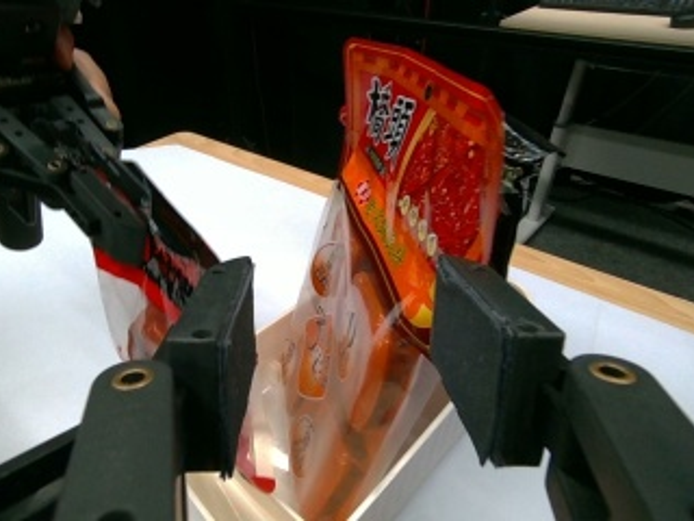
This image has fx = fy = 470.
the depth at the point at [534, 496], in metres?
About 0.305 m.

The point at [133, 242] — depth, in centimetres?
The depth is 17.3 cm.

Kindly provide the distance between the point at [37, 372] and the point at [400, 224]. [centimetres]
It's about 32.2 cm.

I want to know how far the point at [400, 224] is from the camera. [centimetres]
Estimated at 21.1 cm.

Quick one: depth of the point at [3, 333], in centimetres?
38.5 cm.

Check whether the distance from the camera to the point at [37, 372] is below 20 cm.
no

